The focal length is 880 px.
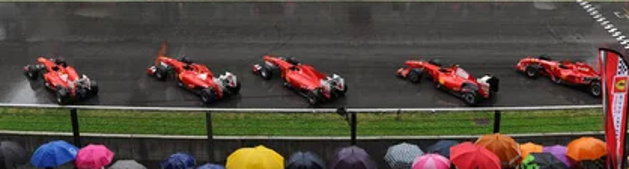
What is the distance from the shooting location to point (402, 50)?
29.9 m

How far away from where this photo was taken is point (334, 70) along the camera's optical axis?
91.0ft

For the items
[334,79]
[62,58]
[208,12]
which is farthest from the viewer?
[208,12]

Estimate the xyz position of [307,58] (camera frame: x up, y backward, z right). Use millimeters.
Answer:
(868, -29000, -222)

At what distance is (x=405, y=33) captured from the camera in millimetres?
32038

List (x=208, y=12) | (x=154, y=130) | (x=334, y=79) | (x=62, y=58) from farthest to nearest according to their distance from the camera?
(x=208, y=12) → (x=62, y=58) → (x=334, y=79) → (x=154, y=130)

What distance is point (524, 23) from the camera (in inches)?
1315

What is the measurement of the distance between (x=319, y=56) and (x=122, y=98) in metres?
7.01

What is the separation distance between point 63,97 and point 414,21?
48.2 ft

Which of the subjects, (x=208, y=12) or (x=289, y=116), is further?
(x=208, y=12)

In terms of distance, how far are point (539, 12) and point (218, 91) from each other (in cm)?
1594

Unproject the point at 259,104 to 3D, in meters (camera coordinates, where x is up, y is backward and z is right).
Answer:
(-0.57, -24.62, -1.53)

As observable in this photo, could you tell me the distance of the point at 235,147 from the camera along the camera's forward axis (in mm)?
19396

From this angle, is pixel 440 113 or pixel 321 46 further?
pixel 321 46

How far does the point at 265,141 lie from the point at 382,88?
759cm

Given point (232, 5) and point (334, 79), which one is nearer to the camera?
point (334, 79)

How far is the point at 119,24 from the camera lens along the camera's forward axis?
33.3 metres

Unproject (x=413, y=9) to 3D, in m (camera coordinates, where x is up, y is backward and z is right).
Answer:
(3.01, -35.46, 3.98)

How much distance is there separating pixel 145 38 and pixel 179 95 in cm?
673

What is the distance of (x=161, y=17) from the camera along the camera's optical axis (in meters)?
34.3

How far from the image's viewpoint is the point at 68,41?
31.1 m

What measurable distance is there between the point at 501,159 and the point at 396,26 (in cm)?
1775

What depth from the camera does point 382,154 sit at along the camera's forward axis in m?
19.3
